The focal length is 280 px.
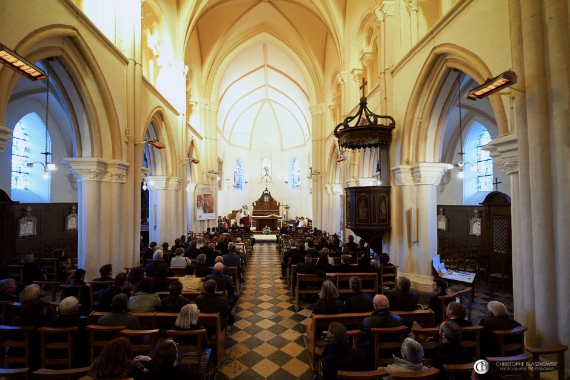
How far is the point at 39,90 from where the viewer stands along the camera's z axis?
11016 mm

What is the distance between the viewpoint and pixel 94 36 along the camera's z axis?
656cm

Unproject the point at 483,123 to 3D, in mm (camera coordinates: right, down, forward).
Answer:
(8372, -2787, 11984)

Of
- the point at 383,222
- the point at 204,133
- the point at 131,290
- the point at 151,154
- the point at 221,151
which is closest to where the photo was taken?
the point at 131,290

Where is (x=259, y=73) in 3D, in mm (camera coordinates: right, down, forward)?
(-2091, -9446, 23062)

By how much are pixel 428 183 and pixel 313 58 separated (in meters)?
13.0

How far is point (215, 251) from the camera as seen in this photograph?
7789 millimetres

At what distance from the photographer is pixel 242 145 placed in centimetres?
2908

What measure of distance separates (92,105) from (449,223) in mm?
14351

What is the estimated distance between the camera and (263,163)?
29703mm

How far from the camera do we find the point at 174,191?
12.5 meters

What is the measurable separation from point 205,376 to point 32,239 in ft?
38.8

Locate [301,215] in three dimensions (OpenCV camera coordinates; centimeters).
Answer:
(161, 245, 2739)

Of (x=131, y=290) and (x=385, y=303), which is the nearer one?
(x=385, y=303)

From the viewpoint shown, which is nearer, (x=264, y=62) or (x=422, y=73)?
(x=422, y=73)

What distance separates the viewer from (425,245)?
7.41 m

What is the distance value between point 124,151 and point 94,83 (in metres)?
1.80

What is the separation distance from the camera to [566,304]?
3277 millimetres

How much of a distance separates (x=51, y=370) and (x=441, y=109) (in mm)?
8756

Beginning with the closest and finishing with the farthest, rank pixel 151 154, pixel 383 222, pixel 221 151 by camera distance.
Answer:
pixel 383 222 → pixel 151 154 → pixel 221 151

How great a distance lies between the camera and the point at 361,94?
39.7ft

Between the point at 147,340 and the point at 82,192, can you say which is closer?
the point at 147,340

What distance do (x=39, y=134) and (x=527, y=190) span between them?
53.7 feet
